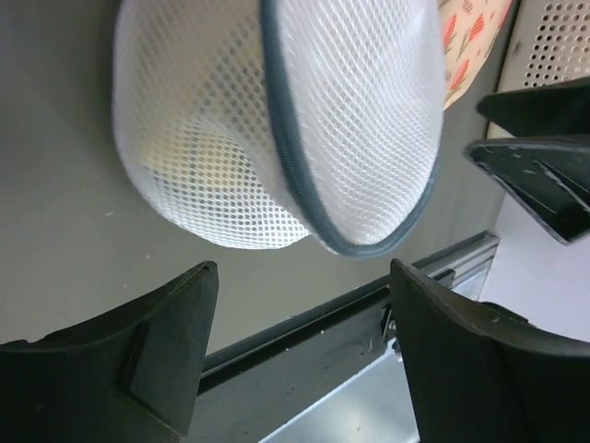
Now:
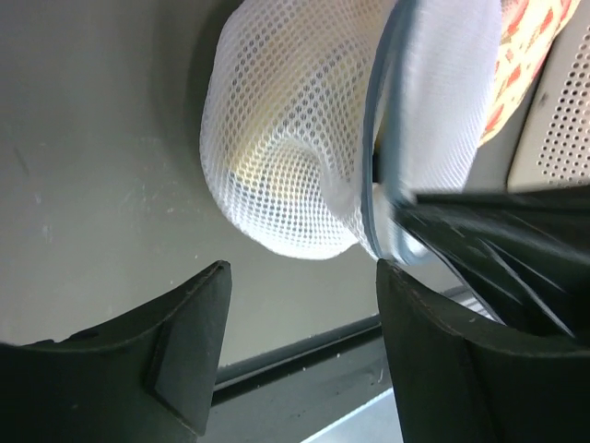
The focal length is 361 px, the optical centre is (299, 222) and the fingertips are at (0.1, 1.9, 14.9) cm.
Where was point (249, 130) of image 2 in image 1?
[163, 118]
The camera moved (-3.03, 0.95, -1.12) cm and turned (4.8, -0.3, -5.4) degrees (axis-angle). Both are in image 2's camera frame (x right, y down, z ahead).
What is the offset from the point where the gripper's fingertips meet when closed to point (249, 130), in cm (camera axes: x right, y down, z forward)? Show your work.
In image 1: (163, 118)
Lens distortion: small
Without the rotation = (163, 118) rotated by (-4.8, 0.3, 5.4) degrees = (177, 138)
Parallax in x = 177 - 249 = -72 px
Pixels from centre = 177 - 299 = -122 px
Depth = (focal length × move right - pixels from centre × move ahead) / parallax = (361 × (-3.03) - (-122) × (-1.12)) / (-72) = (-1093.83 - 136.64) / (-72) = -1230.47 / (-72) = 17.1 cm
Right of the camera = (x - centre x) × depth / focal length = (249 - 299) × 17.1 / 361 = -2.4 cm
Down from the camera = (y - centre y) × depth / focal length = (130 - 222) × 17.1 / 361 = -4.4 cm
Offset = (right, down, depth) - fingertips = (-2.4, -4.4, 17.1) - (0.1, 1.9, 14.9) = (-2.5, -6.3, 2.2) cm
Would closing now pinch that exact spot? no
